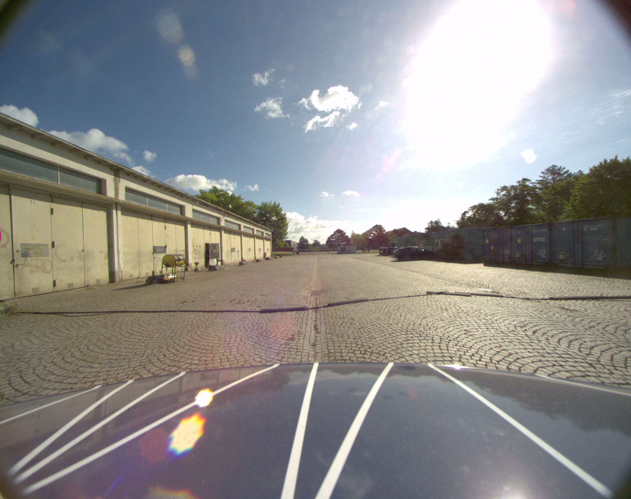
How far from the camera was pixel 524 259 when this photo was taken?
1439cm

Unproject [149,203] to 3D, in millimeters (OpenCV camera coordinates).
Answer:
(-9773, -2834, 12939)

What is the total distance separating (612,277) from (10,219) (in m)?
22.6

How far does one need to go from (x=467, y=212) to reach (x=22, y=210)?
58718 mm

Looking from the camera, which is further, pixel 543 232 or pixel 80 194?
pixel 543 232

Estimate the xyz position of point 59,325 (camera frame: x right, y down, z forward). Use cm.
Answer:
(-581, 166, 500)

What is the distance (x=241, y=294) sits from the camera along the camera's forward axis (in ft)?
27.7

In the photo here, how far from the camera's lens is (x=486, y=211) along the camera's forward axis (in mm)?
45500

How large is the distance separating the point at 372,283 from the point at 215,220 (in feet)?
56.1

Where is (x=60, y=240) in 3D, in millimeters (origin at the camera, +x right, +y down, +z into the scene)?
(-9741, -446, 8438)

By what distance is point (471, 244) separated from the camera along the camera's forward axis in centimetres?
2007

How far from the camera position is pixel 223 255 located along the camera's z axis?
2249 centimetres

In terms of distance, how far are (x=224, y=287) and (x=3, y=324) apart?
18.7 ft

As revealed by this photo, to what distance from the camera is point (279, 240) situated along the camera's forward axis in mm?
49490

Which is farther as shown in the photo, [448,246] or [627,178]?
[627,178]

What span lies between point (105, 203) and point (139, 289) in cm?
429

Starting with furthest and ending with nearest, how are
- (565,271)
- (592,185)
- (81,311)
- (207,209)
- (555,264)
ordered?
(592,185)
(207,209)
(555,264)
(565,271)
(81,311)

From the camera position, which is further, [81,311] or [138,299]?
[138,299]

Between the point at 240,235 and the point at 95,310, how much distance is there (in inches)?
875

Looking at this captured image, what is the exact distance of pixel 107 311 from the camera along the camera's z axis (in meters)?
6.07

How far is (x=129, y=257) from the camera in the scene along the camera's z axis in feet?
37.6

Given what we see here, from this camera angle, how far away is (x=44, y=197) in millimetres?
7976

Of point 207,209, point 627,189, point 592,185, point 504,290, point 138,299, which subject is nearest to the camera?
point 138,299
